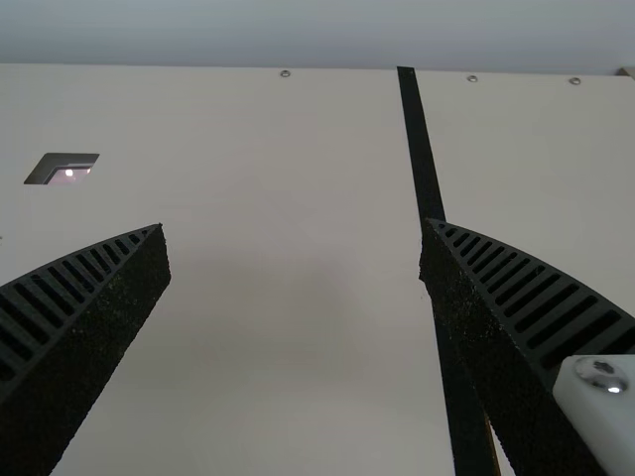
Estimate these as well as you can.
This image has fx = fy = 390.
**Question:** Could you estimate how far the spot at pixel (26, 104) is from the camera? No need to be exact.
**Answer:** 49 cm

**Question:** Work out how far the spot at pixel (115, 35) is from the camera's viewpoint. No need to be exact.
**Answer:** 56 cm

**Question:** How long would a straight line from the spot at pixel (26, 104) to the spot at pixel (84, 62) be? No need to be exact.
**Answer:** 14 cm

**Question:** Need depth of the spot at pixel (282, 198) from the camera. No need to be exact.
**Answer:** 39 cm

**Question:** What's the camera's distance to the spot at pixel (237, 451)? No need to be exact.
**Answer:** 25 cm

